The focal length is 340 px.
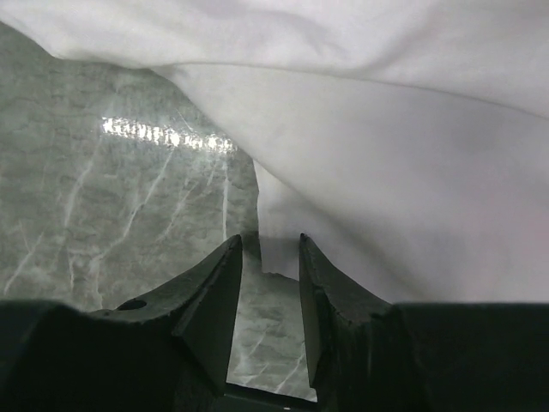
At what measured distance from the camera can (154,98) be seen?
0.445 ft

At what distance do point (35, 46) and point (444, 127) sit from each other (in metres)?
0.164

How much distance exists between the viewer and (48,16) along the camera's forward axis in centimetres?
11.4

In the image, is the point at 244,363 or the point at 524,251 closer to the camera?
the point at 524,251

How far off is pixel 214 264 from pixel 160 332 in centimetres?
5.4

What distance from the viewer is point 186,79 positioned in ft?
0.400

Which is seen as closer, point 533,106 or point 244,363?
point 533,106

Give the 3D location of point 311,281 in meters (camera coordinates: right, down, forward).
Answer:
(0.008, 0.022, 0.095)

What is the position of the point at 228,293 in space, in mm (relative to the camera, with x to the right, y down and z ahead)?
(-18, 31, 116)

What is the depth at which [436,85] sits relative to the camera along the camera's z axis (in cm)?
12.0

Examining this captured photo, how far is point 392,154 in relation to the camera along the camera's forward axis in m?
0.130

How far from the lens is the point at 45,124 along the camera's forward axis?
5.73 inches

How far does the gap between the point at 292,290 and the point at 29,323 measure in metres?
0.136

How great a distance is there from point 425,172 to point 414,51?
44 mm

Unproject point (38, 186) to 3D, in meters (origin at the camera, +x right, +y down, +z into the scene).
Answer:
(-0.115, -0.008, 0.158)

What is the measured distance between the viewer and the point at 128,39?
11.4cm

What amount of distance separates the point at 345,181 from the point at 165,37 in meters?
0.083

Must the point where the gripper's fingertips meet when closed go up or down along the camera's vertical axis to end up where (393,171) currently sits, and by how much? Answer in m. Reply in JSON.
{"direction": "up", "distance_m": 0.031}

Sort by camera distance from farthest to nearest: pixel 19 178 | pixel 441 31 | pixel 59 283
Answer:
pixel 59 283 > pixel 19 178 > pixel 441 31

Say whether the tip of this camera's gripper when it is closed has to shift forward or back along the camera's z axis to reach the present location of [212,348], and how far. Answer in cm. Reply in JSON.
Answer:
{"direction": "back", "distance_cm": 5.7}

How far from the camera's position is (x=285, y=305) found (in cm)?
16.6

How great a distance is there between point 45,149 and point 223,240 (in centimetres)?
9.0

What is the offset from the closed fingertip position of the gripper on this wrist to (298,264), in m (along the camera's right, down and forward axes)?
(0.013, 0.009, 0.006)

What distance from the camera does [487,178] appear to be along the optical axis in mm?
130

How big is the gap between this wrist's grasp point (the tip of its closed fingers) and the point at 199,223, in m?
0.034

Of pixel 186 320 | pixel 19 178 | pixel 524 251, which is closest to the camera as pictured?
pixel 186 320
